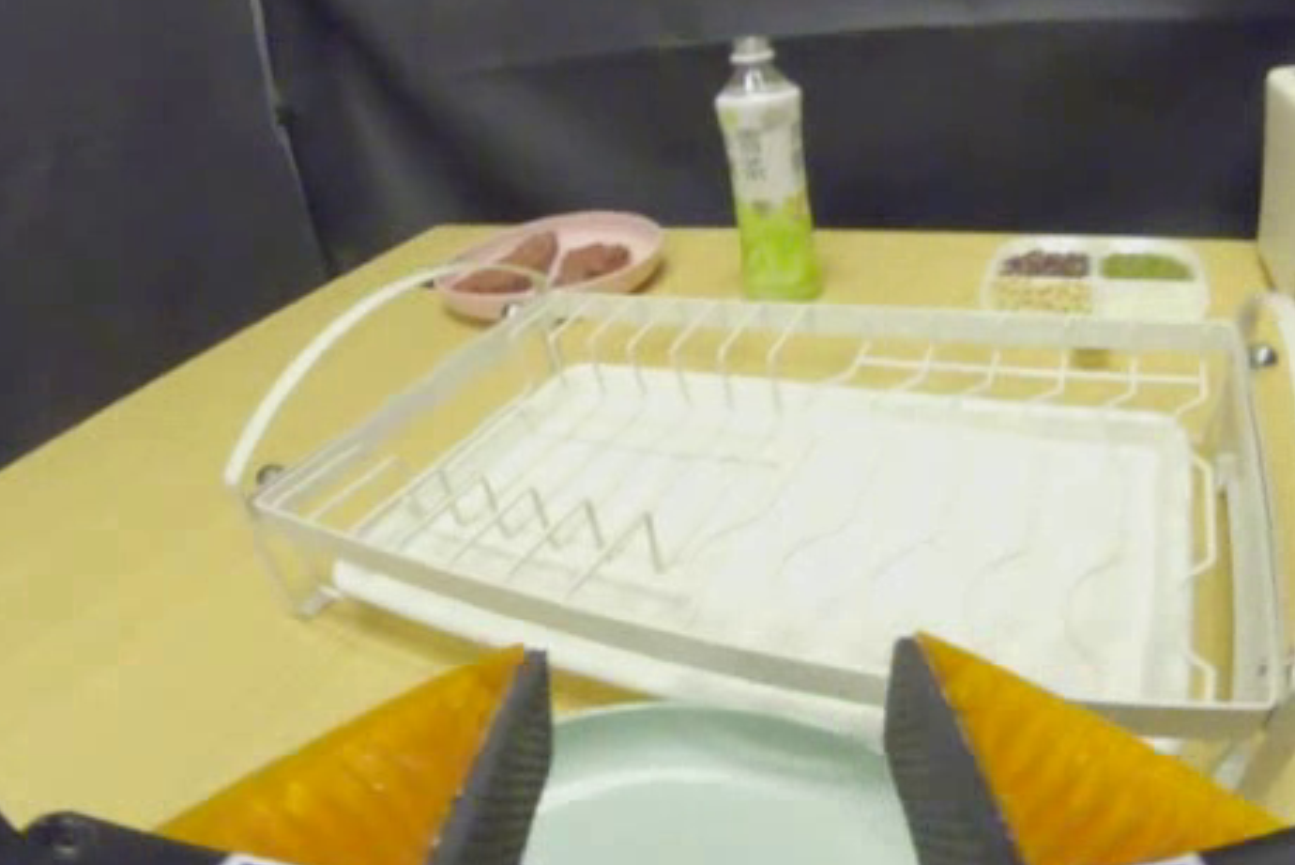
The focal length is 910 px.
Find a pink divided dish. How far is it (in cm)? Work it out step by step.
Location: (556, 266)
Edges: (435, 290), (663, 238)
Size in pixels = √((663 − 435)² + (290 − 238)²) = 234 px
Actual size ≈ 21.4 cm
Depth = focal length × actual size ÷ size in pixels = 910 × 21.4 ÷ 234 = 83.2 cm
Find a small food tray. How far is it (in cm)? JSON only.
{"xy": [1096, 277], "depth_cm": 66.0}
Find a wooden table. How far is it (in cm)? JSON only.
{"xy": [85, 621], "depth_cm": 34.8}
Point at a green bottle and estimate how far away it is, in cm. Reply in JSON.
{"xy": [764, 173], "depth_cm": 64.3}
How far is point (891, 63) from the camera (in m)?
0.822
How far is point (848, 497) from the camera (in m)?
0.408
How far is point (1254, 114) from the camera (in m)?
0.715
